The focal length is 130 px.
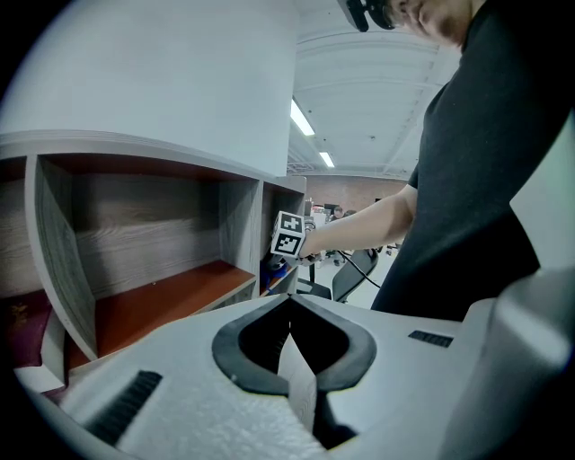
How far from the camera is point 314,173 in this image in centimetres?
443.0

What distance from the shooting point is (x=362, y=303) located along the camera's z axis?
164.0 centimetres

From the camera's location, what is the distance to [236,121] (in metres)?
0.311

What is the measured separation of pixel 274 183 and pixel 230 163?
0.141 m

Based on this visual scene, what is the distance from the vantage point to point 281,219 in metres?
0.305

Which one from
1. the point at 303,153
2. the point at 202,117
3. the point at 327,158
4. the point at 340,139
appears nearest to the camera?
the point at 202,117

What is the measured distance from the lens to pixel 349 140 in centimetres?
272.6

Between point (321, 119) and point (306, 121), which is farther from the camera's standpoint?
point (321, 119)

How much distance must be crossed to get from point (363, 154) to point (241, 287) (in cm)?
435.7

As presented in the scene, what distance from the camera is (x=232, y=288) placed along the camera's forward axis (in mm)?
232

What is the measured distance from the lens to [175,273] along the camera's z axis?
0.236 metres

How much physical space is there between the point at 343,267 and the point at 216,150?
1.252 m

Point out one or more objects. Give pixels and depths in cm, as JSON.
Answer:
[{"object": "red-brown floor", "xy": [171, 301], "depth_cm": 16.4}]

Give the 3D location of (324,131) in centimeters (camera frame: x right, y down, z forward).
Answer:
(82.5, -212.5, 255.4)

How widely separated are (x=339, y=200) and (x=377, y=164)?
5.444ft

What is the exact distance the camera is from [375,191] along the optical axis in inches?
152.33

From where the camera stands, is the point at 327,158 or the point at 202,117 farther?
the point at 327,158

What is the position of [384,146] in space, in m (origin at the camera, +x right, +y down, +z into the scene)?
(2.374, -1.994, 2.608)
